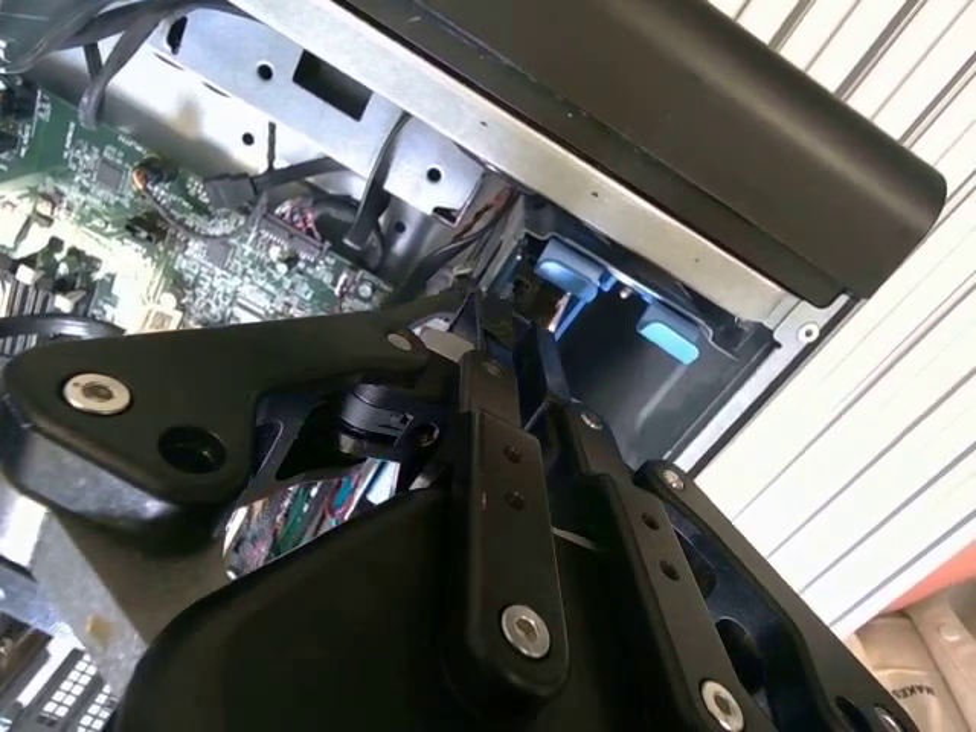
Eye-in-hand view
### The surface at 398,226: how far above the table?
approx. 0.0 cm

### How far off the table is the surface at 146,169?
approx. 2.5 cm

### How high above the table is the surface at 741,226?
approx. 16.6 cm

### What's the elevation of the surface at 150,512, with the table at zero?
approx. 25.1 cm

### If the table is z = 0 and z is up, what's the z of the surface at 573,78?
approx. 16.5 cm

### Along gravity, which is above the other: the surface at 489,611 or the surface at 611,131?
the surface at 489,611

